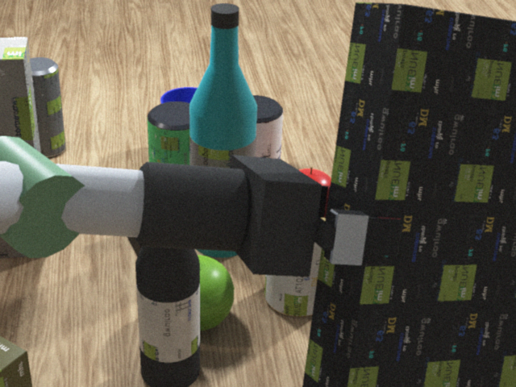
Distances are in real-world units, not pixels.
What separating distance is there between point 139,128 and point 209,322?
480 mm

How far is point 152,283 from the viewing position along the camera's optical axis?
79.1cm

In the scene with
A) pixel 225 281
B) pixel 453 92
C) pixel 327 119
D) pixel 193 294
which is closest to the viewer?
pixel 453 92

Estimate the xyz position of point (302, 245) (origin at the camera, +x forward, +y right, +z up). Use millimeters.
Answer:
(530, 27, -32)

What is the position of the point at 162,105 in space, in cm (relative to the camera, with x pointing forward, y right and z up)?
(113.7, -12.5, 11.5)

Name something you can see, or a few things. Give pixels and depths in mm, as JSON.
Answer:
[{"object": "can", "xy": [48, 106], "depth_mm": 1181}]

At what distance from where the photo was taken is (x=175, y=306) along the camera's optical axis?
0.81 meters

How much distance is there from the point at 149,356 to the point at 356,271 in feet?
1.16

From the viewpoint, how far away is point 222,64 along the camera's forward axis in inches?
36.75

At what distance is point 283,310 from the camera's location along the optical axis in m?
0.96

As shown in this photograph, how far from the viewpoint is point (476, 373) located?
0.61 meters

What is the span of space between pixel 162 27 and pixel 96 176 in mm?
1154

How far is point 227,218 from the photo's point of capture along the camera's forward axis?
53.6 cm

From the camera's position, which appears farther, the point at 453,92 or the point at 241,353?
the point at 241,353

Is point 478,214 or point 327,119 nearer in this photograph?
point 478,214

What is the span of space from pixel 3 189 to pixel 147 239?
0.10 meters

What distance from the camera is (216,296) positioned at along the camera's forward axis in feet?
2.95

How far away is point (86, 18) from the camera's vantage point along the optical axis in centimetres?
166.0
